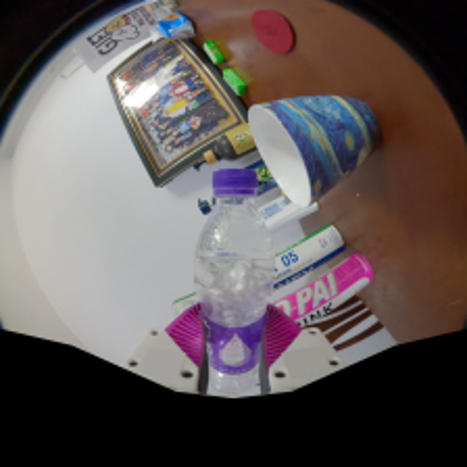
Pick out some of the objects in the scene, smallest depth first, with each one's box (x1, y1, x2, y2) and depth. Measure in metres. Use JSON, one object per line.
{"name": "blue patterned cup", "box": [248, 96, 379, 206], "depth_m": 0.091}
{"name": "pink tube package", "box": [275, 252, 373, 327], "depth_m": 0.249}
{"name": "green wrapped candy", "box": [223, 69, 246, 96], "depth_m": 0.319}
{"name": "small dark bottle", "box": [204, 123, 256, 165], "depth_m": 0.373}
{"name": "framed picture", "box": [108, 38, 246, 188], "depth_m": 0.425}

